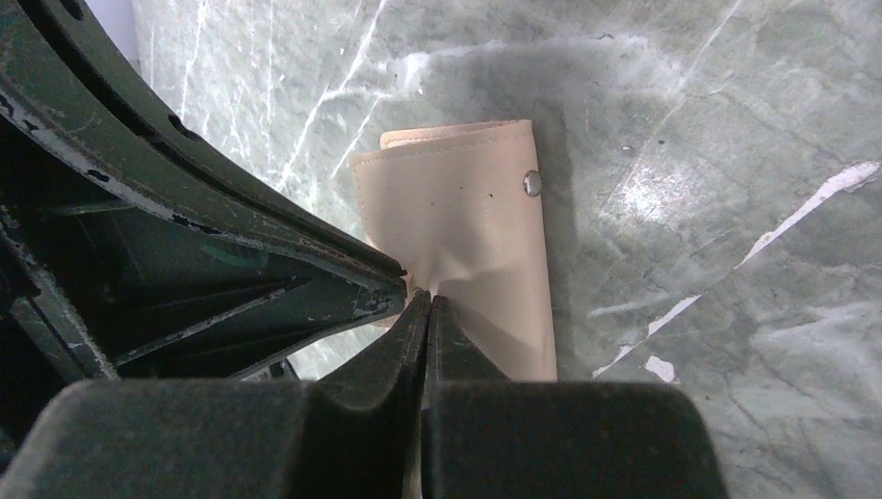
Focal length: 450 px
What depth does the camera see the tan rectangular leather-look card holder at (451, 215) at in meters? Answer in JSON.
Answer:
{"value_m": 0.132}
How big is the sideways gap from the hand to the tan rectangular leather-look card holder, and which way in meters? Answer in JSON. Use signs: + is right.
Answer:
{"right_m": 0.006}
